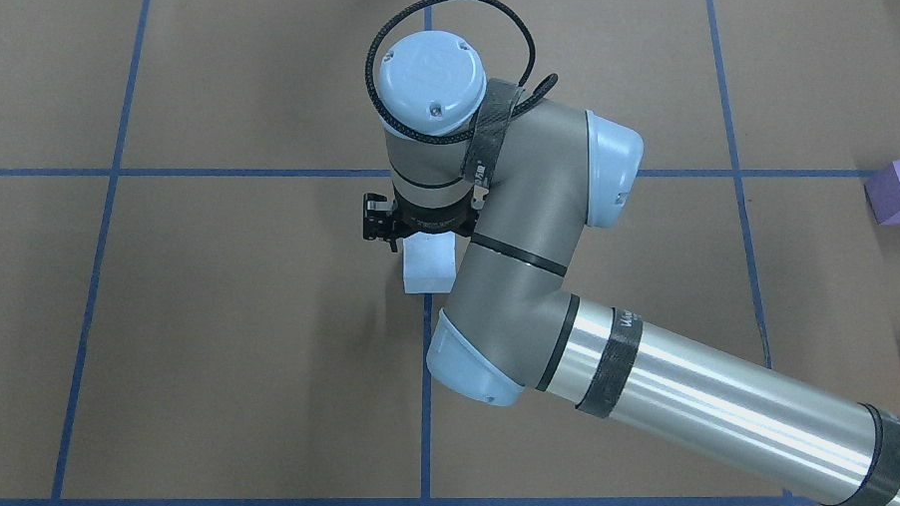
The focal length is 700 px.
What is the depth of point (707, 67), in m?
0.965
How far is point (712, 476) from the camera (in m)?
0.768
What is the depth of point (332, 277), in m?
0.848
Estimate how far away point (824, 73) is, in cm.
96.1
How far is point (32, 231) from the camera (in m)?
0.862
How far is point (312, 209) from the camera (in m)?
0.882
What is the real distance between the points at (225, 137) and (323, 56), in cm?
17.8
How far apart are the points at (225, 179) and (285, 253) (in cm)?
13.2
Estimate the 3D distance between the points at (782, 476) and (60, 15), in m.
1.044
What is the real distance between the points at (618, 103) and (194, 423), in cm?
66.7
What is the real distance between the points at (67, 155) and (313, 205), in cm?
32.8
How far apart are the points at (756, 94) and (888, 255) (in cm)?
26.5
